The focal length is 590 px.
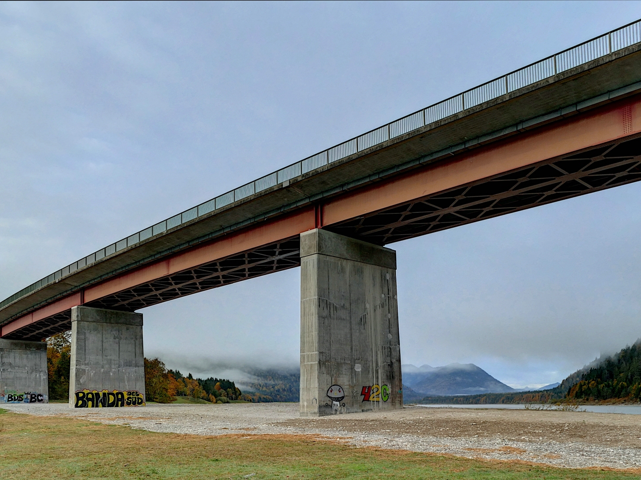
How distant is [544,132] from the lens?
2617 centimetres

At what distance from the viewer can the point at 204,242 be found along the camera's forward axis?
151ft

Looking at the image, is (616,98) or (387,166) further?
(387,166)

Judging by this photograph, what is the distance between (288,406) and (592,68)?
3750cm

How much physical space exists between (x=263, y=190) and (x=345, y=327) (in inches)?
392

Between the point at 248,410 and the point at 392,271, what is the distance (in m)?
14.5

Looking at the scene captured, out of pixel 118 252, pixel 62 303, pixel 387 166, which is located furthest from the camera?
pixel 62 303

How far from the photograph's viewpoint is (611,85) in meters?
23.3

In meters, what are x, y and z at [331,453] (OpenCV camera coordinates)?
(0.30, 5.82, 15.98)

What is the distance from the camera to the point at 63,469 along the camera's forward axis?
13514 millimetres

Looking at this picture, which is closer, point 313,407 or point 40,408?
point 313,407

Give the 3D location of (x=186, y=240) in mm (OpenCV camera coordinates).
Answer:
(-10813, 56, 47010)

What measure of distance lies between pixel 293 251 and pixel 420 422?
66.5ft

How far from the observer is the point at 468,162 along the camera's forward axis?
28.9 m

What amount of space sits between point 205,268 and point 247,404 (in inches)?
735

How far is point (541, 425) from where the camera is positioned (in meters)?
21.9

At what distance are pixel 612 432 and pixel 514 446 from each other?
459 centimetres

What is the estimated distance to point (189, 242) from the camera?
46.9 metres

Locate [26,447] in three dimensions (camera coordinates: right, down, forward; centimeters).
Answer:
(-958, 676, 1880)

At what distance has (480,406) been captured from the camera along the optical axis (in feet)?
147

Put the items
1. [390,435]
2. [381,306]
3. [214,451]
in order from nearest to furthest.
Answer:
[214,451] → [390,435] → [381,306]

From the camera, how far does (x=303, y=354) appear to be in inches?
1324

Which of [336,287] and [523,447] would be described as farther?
[336,287]
